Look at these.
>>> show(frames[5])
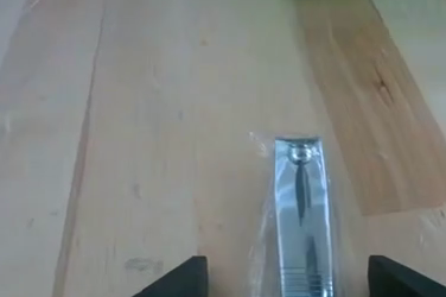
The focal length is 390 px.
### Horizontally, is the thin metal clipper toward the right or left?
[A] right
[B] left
[A]

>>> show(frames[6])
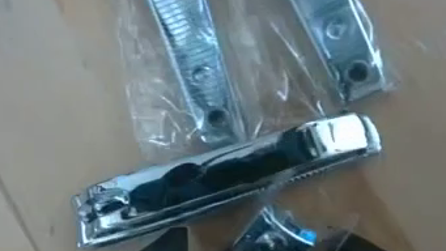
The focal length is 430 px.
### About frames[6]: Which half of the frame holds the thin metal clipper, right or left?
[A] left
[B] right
[A]

